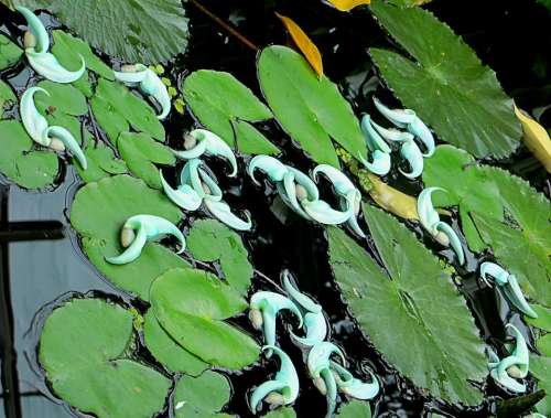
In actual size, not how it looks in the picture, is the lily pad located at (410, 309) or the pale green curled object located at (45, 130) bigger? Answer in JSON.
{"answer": "lily pad"}
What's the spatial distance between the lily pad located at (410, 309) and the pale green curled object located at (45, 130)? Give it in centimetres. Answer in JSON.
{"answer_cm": 35.4}
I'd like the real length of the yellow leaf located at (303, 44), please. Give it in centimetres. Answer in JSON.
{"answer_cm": 7.4}
